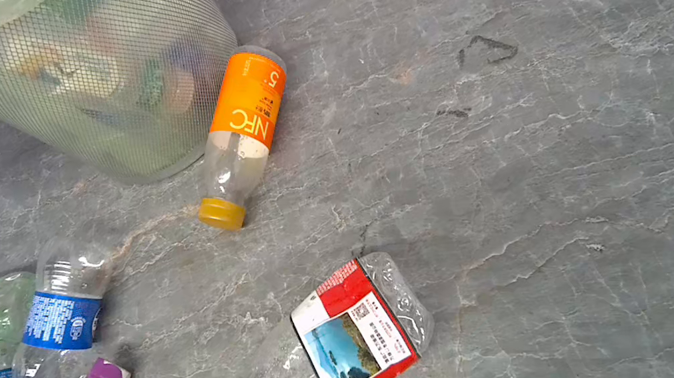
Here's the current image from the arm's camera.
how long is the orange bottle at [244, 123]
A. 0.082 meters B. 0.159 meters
B

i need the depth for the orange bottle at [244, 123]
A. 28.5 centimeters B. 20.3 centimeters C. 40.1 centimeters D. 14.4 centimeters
C

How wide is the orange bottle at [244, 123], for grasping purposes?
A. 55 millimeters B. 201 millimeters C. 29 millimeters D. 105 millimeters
A

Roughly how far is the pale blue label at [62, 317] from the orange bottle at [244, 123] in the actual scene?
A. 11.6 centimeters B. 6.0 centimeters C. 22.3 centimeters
C

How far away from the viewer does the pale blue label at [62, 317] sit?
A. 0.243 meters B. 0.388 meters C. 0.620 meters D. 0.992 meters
B

